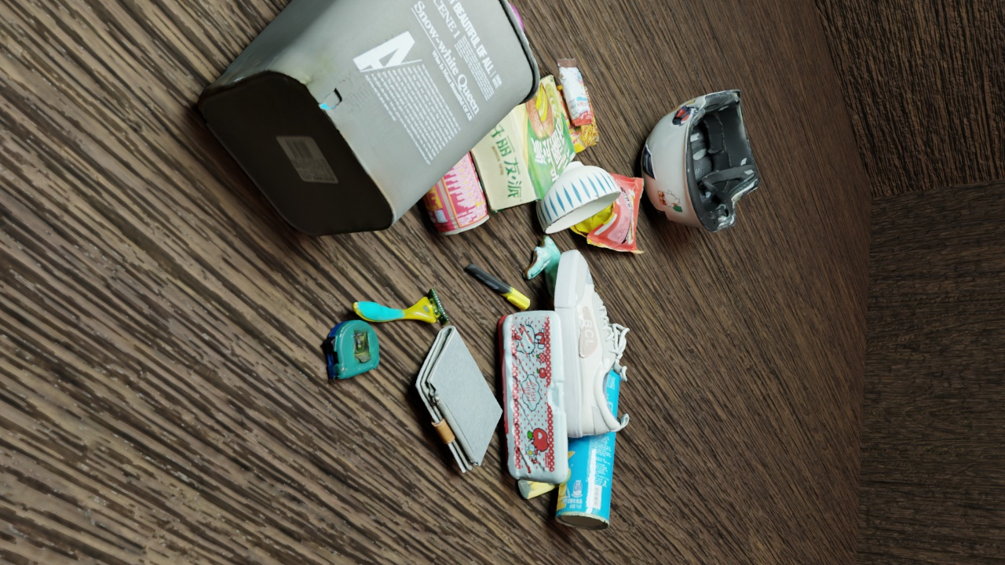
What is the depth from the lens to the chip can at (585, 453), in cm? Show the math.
Edges: (610, 370), (596, 529)
Actual size across the view ≈ 21.3 cm
Size in the image = √((610 − 596)² + (529 − 370)²) = 160 px
Focal length ≈ 720 px
Distance from the camera = focal length × actual size / size in the image = 720 × 21.3 / 160 = 95.8 cm
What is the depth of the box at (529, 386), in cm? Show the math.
Edges: (529, 311), (539, 482)
Actual size across the view ≈ 20.9 cm
Size in the image = √((539 − 529)² + (482 − 311)²) = 171 px
Distance from the camera = focal length × actual size / size in the image = 720 × 20.9 / 171 = 88.0 cm
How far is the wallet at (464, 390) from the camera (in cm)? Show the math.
Edges: (446, 325), (465, 471)
Actual size across the view ≈ 16.2 cm
Size in the image = √((465 − 446)² + (471 − 325)²) = 147 px
Distance from the camera = focal length × actual size / size in the image = 720 × 16.2 / 147 = 79.3 cm
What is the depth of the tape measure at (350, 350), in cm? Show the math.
Edges: (351, 320), (350, 377)
Actual size across the view ≈ 5.5 cm
Size in the image = √((351 − 350)² + (377 − 320)²) = 57 px
Distance from the camera = focal length × actual size / size in the image = 720 × 5.5 / 57 = 69.5 cm
